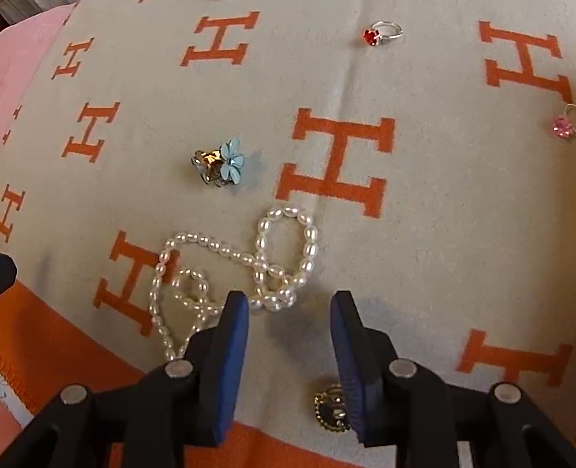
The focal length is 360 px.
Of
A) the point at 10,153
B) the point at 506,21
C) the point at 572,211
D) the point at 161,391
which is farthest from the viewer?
the point at 10,153

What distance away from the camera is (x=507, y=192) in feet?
0.395

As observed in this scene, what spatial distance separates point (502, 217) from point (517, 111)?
5.1cm

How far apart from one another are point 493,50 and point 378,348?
147 millimetres

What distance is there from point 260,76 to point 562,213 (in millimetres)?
157

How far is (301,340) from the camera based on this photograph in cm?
13.4

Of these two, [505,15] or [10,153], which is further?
[10,153]

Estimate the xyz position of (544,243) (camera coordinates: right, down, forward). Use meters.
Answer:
(0.099, 0.005, 0.111)

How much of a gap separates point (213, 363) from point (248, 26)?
18.6 centimetres

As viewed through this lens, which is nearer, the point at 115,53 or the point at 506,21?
the point at 506,21

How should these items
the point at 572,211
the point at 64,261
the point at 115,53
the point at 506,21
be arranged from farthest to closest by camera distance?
the point at 115,53 > the point at 64,261 > the point at 506,21 > the point at 572,211

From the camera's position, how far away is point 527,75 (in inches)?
4.96

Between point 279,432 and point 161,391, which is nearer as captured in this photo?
point 161,391

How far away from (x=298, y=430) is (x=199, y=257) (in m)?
0.086

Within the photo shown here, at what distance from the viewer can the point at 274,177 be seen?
0.506ft

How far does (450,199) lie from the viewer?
0.419 feet

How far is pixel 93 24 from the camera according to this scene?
25.8 cm

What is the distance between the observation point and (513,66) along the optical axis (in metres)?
0.129

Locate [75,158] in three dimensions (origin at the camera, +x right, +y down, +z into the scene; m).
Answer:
(-0.145, -0.049, 0.207)

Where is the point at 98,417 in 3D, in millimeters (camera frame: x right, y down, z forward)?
(-43, 43, 65)

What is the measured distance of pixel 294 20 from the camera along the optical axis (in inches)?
6.89

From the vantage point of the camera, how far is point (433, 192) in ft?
0.429

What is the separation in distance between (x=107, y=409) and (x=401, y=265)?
108 millimetres
